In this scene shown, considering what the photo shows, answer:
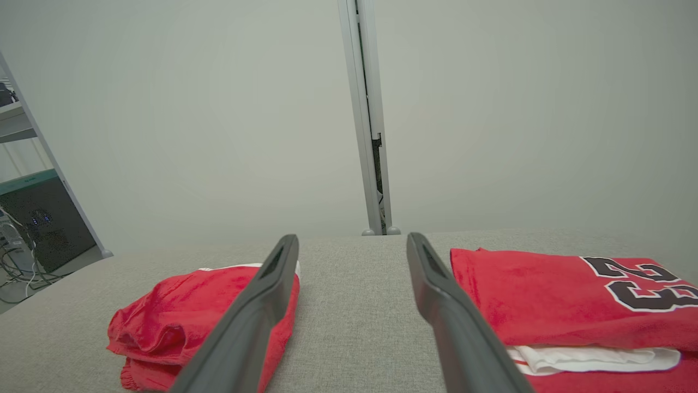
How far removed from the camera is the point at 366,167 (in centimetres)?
70.4

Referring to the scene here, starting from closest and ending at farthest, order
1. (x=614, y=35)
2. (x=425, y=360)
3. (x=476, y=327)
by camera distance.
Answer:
(x=476, y=327)
(x=425, y=360)
(x=614, y=35)

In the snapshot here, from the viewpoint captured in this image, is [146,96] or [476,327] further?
[146,96]

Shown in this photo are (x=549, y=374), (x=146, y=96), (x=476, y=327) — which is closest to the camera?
(x=476, y=327)

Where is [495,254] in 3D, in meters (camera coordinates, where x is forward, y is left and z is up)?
(0.306, -0.168, -0.041)

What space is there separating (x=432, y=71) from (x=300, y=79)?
304 millimetres

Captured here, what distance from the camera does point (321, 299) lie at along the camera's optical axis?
1.038 ft

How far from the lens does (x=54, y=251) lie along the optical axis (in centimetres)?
134.3

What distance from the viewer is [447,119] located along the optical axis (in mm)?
629

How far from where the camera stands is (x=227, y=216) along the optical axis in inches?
32.21

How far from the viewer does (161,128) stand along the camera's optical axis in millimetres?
727

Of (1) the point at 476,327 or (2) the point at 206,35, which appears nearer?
(1) the point at 476,327

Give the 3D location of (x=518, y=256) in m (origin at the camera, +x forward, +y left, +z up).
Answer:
(0.299, -0.190, -0.042)

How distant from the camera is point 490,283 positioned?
0.865 ft

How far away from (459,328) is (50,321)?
550mm

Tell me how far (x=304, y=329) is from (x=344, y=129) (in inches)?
20.31

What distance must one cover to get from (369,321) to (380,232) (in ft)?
1.68

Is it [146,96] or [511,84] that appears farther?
[146,96]

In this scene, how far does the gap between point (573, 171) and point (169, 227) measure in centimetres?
115.3

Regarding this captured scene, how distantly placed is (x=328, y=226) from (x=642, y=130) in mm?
779

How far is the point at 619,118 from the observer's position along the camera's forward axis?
22.30 inches

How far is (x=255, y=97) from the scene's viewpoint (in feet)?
2.17

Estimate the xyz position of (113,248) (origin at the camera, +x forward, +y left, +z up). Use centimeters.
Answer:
(93.7, 83.9, -10.5)
